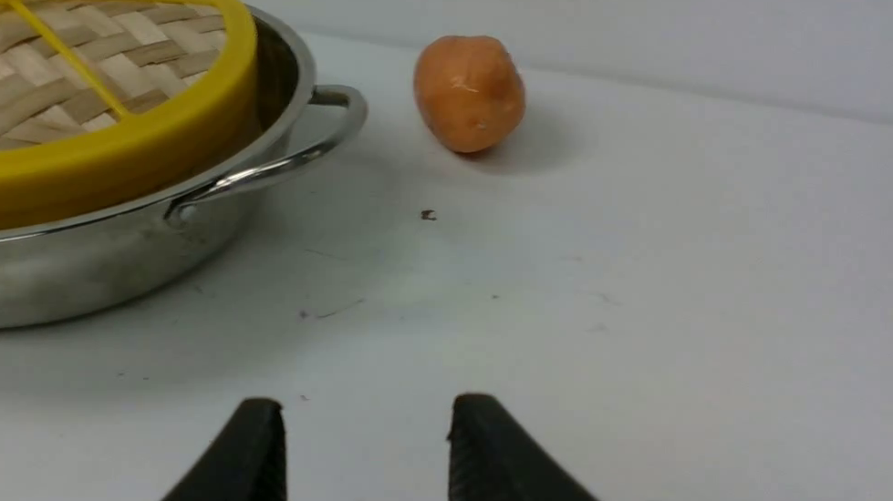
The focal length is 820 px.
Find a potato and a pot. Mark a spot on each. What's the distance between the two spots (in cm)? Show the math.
Potato: pixel (469, 85), depth: about 41.1 cm
Pot: pixel (47, 271), depth: about 29.7 cm
Offset in the image plane: about 19.3 cm
Depth offset = 41.1 - 29.7 = 11.4 cm
Straight-line distance = sqrt(offset in the image plane^2 + depth offset^2) = sqrt(19.3^2 + 11.4^2) = 22.4 cm
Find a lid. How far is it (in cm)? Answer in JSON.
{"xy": [76, 56], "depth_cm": 33.1}
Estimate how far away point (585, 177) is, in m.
0.431
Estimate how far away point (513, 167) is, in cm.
43.9
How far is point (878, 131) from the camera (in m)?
0.465
